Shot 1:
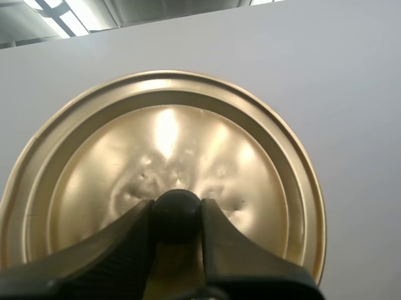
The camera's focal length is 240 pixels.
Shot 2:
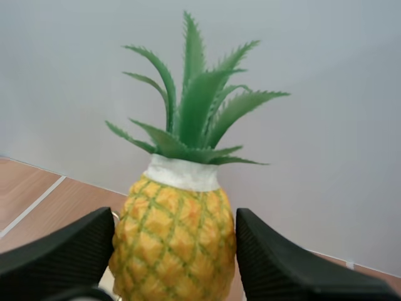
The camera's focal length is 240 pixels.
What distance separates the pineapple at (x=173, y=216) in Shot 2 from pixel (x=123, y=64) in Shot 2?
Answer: Pixel (x=123, y=64) in Shot 2 lies at a distance from the pineapple at (x=173, y=216) in Shot 2 of about 10.9 in.
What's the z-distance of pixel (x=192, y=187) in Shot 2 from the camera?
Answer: The z-distance from the camera to pixel (x=192, y=187) in Shot 2 is 4.0 in.
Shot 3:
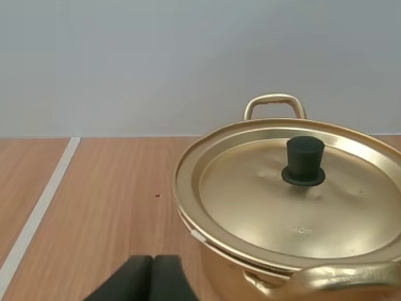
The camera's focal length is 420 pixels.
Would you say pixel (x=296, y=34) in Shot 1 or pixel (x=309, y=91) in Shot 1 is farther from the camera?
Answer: When pixel (x=296, y=34) in Shot 1 and pixel (x=309, y=91) in Shot 1 are compared by camera distance, the farther is pixel (x=296, y=34) in Shot 1.
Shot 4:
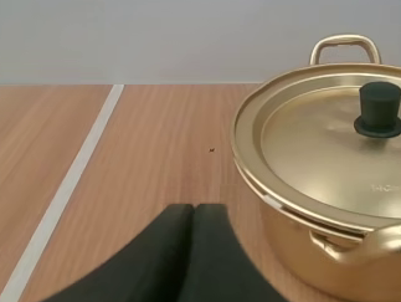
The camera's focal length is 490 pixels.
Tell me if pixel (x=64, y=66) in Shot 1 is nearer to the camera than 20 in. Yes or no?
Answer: yes
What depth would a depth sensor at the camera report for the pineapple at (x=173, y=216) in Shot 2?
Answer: The pineapple at (x=173, y=216) in Shot 2 appears at a camera distance of 3.7 in.
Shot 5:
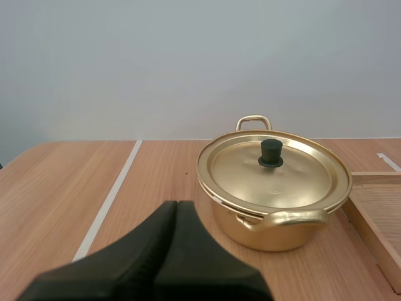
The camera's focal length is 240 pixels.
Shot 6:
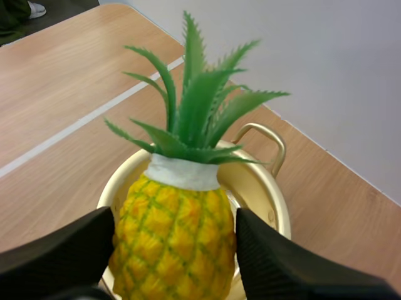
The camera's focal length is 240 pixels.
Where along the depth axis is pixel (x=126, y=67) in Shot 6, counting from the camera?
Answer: The distance between the camera and pixel (x=126, y=67) in Shot 6 comes out to 15.4 in.
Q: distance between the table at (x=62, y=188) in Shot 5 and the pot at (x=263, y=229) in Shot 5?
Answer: Between the table at (x=62, y=188) in Shot 5 and the pot at (x=263, y=229) in Shot 5, the distance is 12.0 in.
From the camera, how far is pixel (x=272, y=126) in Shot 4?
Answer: Pixel (x=272, y=126) in Shot 4 appears at a camera distance of 11.6 in.
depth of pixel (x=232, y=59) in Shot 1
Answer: In camera coordinates, pixel (x=232, y=59) in Shot 1 has a depth of 14.7 in.
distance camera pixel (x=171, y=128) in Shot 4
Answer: Pixel (x=171, y=128) in Shot 4 lies at roughly 16.9 in from the camera.
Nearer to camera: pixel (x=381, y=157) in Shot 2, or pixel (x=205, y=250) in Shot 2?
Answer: Out of pixel (x=381, y=157) in Shot 2 and pixel (x=205, y=250) in Shot 2, closest to the camera is pixel (x=205, y=250) in Shot 2.
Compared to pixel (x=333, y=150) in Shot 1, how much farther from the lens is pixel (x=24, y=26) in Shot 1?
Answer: The difference in camera distance, pixel (x=24, y=26) in Shot 1 minus pixel (x=333, y=150) in Shot 1, is 84.0 in.
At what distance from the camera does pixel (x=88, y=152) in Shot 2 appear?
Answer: The estimated depth of pixel (x=88, y=152) in Shot 2 from the camera is 18.6 in.
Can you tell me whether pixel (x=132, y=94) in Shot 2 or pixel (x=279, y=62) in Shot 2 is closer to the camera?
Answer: The nearer to the camera, of pixel (x=132, y=94) in Shot 2 and pixel (x=279, y=62) in Shot 2, is pixel (x=279, y=62) in Shot 2.
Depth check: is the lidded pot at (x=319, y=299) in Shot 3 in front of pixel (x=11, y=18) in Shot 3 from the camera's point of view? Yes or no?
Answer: yes
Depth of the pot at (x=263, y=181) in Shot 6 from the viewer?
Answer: The picture puts the pot at (x=263, y=181) in Shot 6 at a depth of 8.8 in.
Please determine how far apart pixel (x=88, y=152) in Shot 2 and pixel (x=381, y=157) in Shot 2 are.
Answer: From pixel (x=88, y=152) in Shot 2 to pixel (x=381, y=157) in Shot 2 it is 18.6 in.
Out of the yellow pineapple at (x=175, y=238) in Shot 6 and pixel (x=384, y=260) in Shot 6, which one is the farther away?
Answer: Comparing the yellow pineapple at (x=175, y=238) in Shot 6 with pixel (x=384, y=260) in Shot 6, the object at greater depth is pixel (x=384, y=260) in Shot 6.
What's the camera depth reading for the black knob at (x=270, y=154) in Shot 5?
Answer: The distance between the camera and the black knob at (x=270, y=154) in Shot 5 comes out to 10.5 in.
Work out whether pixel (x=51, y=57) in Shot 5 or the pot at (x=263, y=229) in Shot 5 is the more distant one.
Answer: Of pixel (x=51, y=57) in Shot 5 and the pot at (x=263, y=229) in Shot 5, the camera is farther from pixel (x=51, y=57) in Shot 5.
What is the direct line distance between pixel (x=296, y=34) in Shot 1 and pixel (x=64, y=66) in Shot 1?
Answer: The distance of pixel (x=296, y=34) in Shot 1 from pixel (x=64, y=66) in Shot 1 is about 14.4 in.
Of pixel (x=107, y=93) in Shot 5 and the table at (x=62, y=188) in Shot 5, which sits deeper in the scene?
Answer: Checking pixel (x=107, y=93) in Shot 5 against the table at (x=62, y=188) in Shot 5, the farther from the camera turns out to be pixel (x=107, y=93) in Shot 5.
